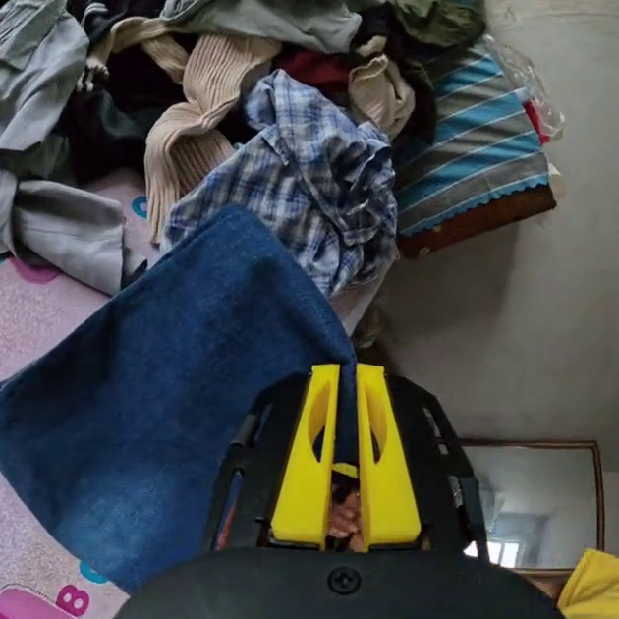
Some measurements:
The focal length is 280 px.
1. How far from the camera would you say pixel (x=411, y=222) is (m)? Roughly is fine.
0.90
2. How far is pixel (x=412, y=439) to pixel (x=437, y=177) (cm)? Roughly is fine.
91
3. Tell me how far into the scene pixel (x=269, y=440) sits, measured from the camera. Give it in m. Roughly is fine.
0.08
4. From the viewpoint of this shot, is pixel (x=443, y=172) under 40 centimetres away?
No
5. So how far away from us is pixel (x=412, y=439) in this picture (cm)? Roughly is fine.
8
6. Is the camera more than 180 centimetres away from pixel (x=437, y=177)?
No
